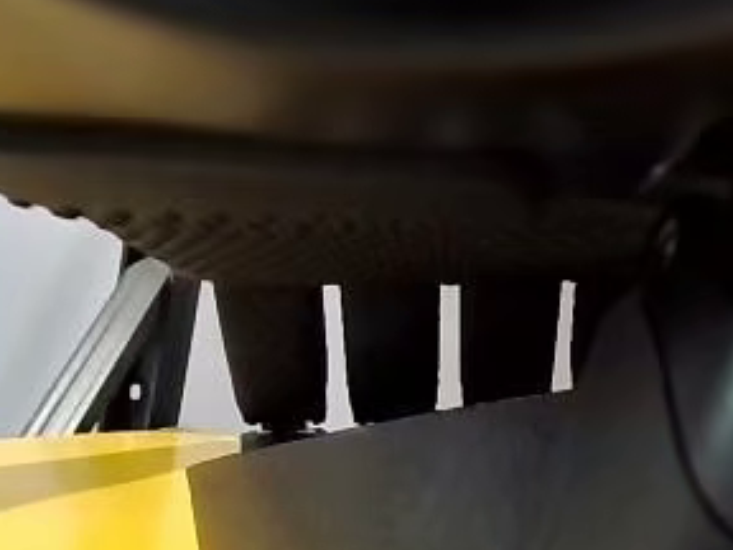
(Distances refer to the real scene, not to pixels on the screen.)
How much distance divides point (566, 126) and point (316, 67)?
0.67 inches

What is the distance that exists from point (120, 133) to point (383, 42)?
0.87 inches

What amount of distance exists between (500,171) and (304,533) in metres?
0.058

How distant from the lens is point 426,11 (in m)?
0.051

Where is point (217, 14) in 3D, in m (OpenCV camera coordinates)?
(-0.009, -0.015, 0.053)

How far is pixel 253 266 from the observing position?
8.9 cm

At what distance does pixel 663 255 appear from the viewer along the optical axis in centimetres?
6.2

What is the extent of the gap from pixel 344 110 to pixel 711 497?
1.46 inches

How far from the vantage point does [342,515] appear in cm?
9.1

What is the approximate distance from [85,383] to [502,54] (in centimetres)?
54.1

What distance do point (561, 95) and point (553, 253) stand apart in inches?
0.97

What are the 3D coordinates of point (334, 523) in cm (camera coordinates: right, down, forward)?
(-0.4, 3.1, 9.2)

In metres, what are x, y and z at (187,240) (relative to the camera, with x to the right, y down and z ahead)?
(-0.018, -0.003, 0.081)

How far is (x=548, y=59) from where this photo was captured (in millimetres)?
51

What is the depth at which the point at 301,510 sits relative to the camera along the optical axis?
96 millimetres

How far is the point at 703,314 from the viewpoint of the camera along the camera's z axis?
5.6cm

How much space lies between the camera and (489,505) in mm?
79

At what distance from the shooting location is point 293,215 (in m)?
0.070
